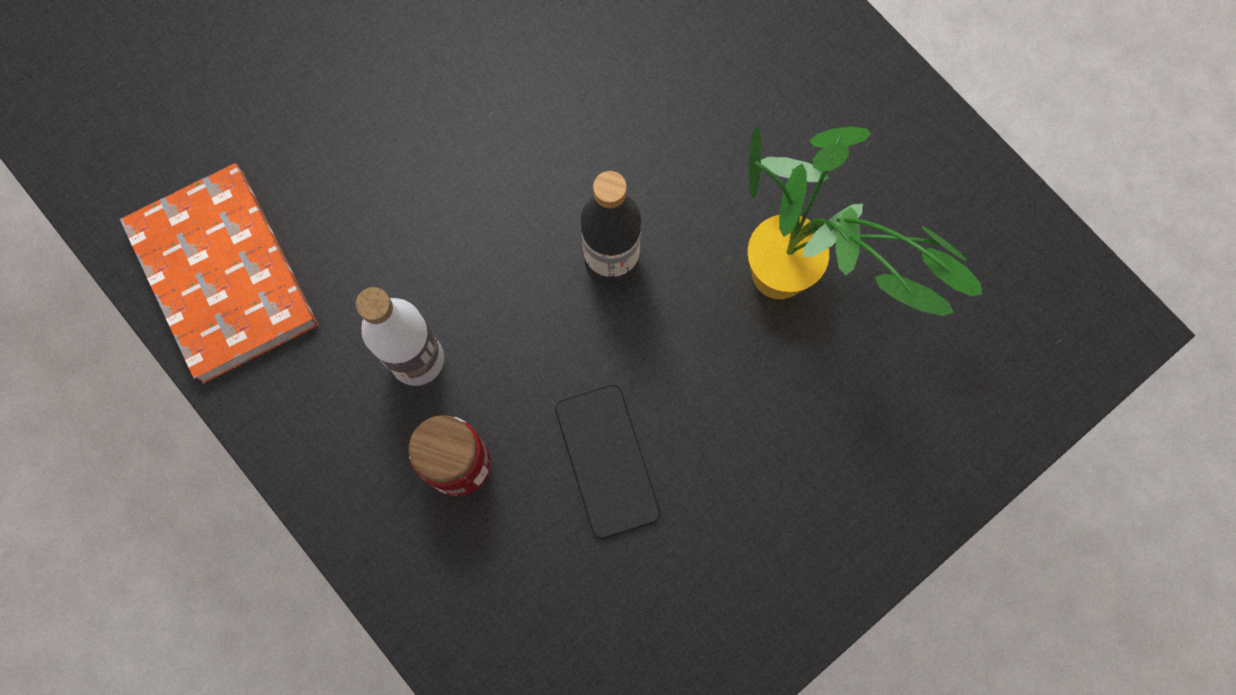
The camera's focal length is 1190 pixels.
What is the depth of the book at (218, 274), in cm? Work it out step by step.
Actual span ≈ 20.5 cm
Opposite edges: (177, 191), (258, 355)
Span in the image = √((258 - 177)² + (355 - 191)²) = 183 px
Distance = focal length · actual span / span in the image = 1190 · 20.5 / 183 = 133.3 cm
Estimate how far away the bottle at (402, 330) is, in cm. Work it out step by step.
Actual span ≈ 5.7 cm
Opposite edges: (376, 355), (420, 314)
Span in the image = √((420 - 376)² + (355 - 314)²) = 60 px
Distance = focal length · actual span / span in the image = 1190 · 5.7 / 60 = 113.0 cm
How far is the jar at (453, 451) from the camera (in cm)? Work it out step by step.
Actual span ≈ 6.6 cm
Opposite edges: (425, 480), (474, 431)
Span in the image = √((474 - 425)² + (480 - 431)²) = 69 px
Distance = focal length · actual span / span in the image = 1190 · 6.6 / 69 = 113.8 cm
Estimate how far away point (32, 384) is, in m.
2.063
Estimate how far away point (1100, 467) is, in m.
2.024
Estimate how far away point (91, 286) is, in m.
2.102
